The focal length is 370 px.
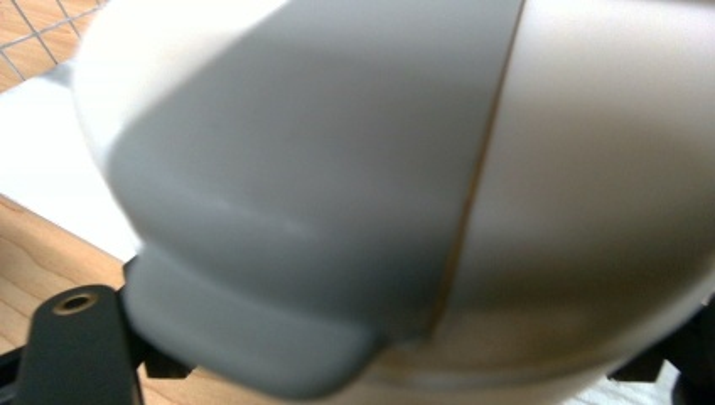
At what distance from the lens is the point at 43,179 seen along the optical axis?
0.19 meters

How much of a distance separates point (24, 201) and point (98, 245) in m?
0.06

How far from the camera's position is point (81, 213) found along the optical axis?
0.18 metres

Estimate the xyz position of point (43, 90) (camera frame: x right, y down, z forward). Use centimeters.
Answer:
(-21.1, -7.5, 24.5)

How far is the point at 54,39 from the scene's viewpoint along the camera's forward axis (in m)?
0.32

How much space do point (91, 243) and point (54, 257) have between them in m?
0.03

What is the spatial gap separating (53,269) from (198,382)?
104mm

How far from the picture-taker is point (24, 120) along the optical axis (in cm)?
22.4

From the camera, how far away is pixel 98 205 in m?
0.18

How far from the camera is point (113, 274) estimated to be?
17.1 centimetres

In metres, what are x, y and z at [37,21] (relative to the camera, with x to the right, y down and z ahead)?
(-0.299, -0.170, 0.342)

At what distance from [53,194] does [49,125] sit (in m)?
0.07

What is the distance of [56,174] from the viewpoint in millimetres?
194

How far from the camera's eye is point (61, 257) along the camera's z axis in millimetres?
177

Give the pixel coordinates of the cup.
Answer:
[338, 194]
